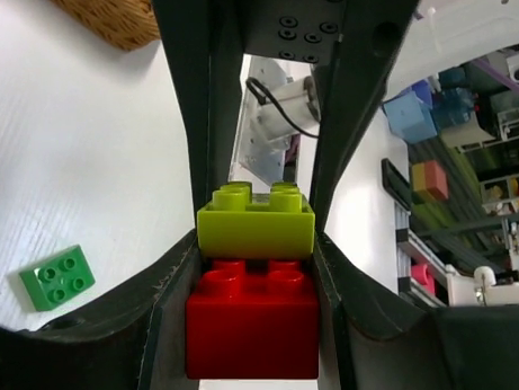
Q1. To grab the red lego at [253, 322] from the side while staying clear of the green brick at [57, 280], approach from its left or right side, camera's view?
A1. right

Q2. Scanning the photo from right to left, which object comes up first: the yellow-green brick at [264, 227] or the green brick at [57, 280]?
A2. the yellow-green brick

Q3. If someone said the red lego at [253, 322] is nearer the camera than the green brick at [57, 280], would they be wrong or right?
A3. right

